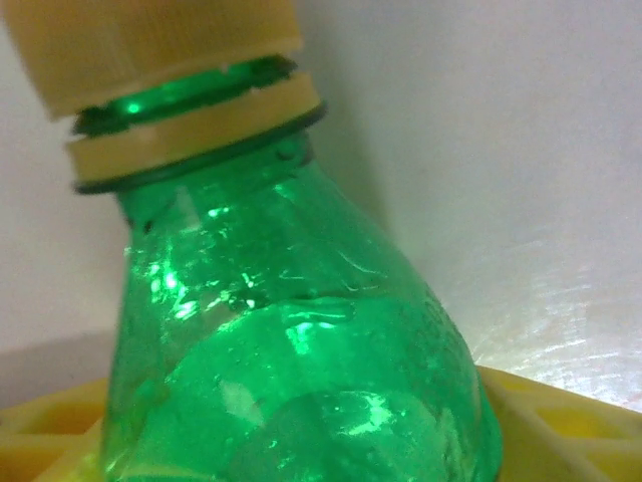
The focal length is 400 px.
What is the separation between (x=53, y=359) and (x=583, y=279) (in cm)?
14.0

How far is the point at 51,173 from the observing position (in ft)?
0.280

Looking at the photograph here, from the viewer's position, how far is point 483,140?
0.074 meters

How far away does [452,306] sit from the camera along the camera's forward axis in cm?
9.2

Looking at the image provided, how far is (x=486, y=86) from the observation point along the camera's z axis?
6.9 centimetres

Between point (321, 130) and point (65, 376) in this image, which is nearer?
point (321, 130)

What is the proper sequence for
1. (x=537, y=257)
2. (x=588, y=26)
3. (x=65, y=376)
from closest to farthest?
(x=588, y=26)
(x=537, y=257)
(x=65, y=376)

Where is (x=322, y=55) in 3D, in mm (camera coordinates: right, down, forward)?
(1, -33, 70)

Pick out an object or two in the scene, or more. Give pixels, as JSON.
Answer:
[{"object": "green bottle", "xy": [291, 372]}]

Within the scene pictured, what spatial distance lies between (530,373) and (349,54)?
0.288 feet

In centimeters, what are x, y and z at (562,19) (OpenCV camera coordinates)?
(4.0, -3.6, 6.4)

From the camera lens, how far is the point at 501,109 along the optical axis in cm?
7.1

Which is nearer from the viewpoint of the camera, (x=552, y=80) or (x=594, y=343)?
(x=552, y=80)

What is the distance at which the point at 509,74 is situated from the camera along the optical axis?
0.068 metres

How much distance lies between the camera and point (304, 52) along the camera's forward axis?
0.227 feet

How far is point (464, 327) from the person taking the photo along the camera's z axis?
95mm

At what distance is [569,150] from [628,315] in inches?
1.74
